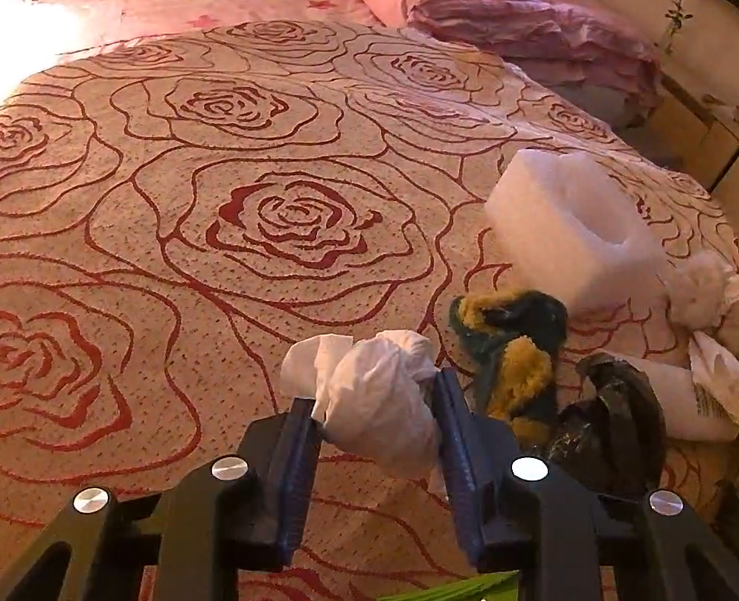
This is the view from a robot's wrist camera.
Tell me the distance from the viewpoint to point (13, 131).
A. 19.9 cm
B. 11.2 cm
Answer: A
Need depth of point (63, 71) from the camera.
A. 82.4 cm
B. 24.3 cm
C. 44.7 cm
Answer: B
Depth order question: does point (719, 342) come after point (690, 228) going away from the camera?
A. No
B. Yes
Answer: A
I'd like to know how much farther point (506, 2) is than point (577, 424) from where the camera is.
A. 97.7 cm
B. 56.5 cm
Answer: B
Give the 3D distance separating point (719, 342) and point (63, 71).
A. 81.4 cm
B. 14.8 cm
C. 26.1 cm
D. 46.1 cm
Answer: D
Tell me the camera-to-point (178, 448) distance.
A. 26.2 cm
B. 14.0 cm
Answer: B
